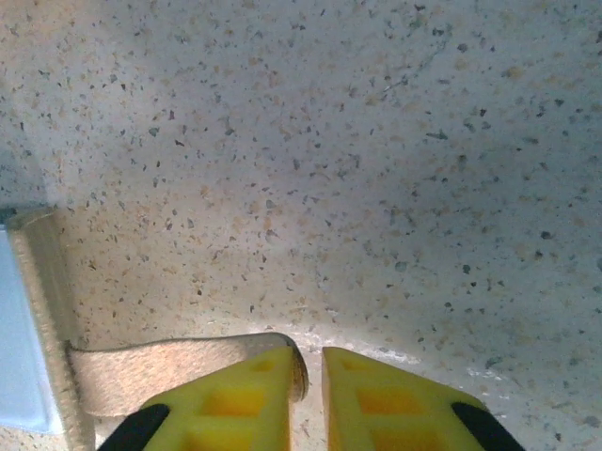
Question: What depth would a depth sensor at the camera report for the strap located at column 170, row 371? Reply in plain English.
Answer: Roughly 13.4 cm.

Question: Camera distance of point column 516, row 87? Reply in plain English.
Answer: The camera is 9.2 cm from point column 516, row 87.

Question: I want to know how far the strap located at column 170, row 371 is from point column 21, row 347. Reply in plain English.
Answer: roughly 7.7 cm

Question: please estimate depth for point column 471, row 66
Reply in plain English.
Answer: I'd say 9.5 cm.

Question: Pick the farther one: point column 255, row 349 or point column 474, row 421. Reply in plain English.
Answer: My answer is point column 255, row 349.

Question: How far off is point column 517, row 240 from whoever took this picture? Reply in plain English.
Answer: It's roughly 9.7 cm from the lens.

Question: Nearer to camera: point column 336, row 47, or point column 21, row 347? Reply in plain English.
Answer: Point column 336, row 47.

